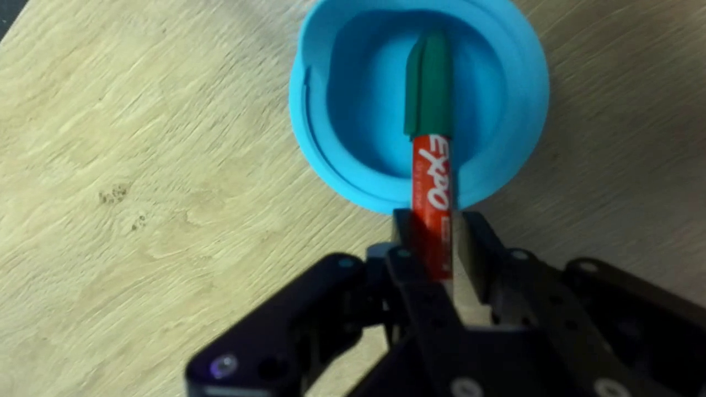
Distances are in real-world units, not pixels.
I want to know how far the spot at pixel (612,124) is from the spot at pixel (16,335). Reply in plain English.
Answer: ~19.8 inches
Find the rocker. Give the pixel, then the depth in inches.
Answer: I can't spot any rocker.
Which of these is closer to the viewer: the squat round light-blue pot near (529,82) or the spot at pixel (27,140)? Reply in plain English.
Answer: Pretty sure it's the squat round light-blue pot near (529,82).
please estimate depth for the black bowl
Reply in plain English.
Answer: I don't see a black bowl.
